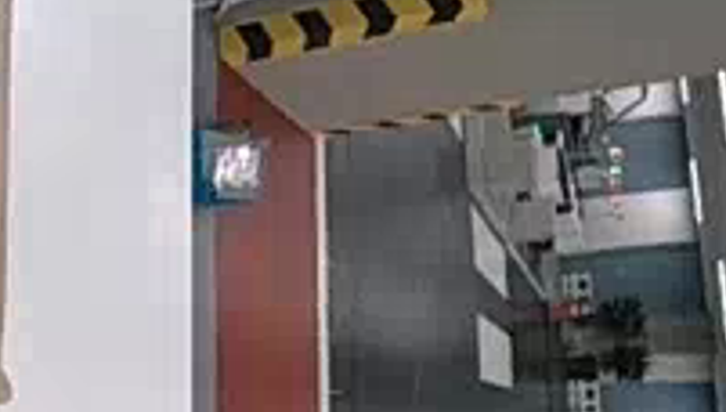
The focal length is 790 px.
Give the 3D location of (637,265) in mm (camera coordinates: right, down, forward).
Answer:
(4652, 1051, 13855)

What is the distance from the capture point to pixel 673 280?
13721mm

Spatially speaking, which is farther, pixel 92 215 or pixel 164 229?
pixel 164 229

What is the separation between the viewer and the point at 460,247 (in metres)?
6.190

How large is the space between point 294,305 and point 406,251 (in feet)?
5.813

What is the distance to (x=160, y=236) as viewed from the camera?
0.470 m

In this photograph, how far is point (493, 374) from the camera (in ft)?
22.758

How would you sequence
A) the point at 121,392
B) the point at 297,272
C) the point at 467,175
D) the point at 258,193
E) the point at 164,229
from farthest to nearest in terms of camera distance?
the point at 467,175
the point at 297,272
the point at 258,193
the point at 164,229
the point at 121,392

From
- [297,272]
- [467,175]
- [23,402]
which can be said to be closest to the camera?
[23,402]

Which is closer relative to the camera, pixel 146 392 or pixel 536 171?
pixel 146 392

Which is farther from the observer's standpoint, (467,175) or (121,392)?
(467,175)

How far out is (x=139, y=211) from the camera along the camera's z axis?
1.486 feet

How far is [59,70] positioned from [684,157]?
46.467 ft

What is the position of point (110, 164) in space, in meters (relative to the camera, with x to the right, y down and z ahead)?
(-0.143, -0.023, 0.435)

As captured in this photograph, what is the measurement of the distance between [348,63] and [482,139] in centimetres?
474.2

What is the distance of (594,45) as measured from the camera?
98.35 inches

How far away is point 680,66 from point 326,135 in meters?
1.395

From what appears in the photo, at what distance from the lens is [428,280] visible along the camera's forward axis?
4.978 m

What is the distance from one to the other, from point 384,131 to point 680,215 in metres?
10.435

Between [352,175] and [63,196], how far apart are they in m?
3.316

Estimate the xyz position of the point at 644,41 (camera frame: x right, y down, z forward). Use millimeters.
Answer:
(840, -489, 2497)

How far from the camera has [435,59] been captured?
2.538 meters

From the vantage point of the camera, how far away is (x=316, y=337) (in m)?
2.997
